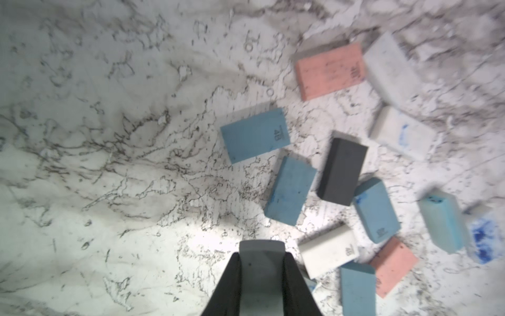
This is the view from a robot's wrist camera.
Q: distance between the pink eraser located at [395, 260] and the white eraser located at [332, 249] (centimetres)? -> ~5.8 centimetres.
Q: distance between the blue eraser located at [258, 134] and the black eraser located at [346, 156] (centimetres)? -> ~6.4 centimetres.
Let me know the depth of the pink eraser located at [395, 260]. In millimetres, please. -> ~144 millimetres.
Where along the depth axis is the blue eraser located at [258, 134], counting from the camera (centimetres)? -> ~11.8 centimetres.
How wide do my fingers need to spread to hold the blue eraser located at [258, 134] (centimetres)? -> ~2.4 centimetres.
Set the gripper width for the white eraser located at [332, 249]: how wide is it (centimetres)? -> ~2.6 centimetres.
